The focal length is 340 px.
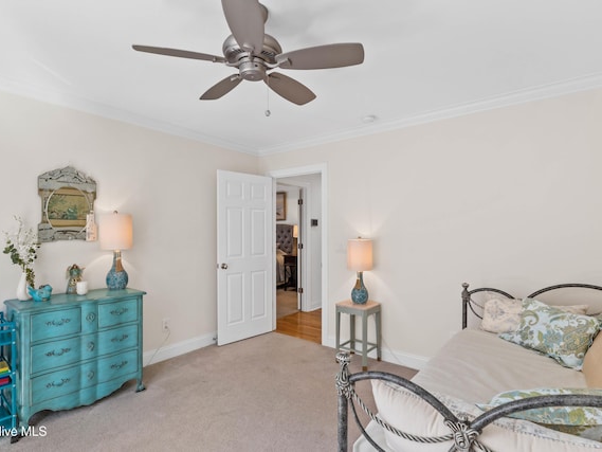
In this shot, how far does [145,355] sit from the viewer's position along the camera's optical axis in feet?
11.2

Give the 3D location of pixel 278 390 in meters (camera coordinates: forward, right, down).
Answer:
(2.94, -0.19, 1.41)

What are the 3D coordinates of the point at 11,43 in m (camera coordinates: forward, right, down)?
(2.08, -1.81, -1.14)

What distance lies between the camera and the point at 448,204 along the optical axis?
10.9ft

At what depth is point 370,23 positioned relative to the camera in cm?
192

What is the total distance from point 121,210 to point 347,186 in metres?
2.42

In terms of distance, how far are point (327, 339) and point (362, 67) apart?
299 centimetres

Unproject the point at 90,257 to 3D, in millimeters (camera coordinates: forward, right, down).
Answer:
(3061, -1926, 290)

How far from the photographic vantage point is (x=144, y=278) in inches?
137

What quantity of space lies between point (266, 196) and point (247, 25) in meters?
3.18

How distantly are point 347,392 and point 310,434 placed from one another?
1.29 meters

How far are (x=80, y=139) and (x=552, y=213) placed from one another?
4.07m

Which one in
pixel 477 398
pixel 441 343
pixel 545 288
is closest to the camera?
pixel 477 398

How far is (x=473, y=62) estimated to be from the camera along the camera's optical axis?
2.41m

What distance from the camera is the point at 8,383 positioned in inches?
88.4

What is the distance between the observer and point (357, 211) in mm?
3904

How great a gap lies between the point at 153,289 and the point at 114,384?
102 centimetres

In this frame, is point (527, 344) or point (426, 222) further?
point (426, 222)

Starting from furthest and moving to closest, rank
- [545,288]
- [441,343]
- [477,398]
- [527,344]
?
[441,343]
[545,288]
[527,344]
[477,398]

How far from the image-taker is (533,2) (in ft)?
5.87

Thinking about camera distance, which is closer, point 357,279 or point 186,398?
point 186,398

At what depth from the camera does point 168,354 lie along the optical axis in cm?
363

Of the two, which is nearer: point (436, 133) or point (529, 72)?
point (529, 72)
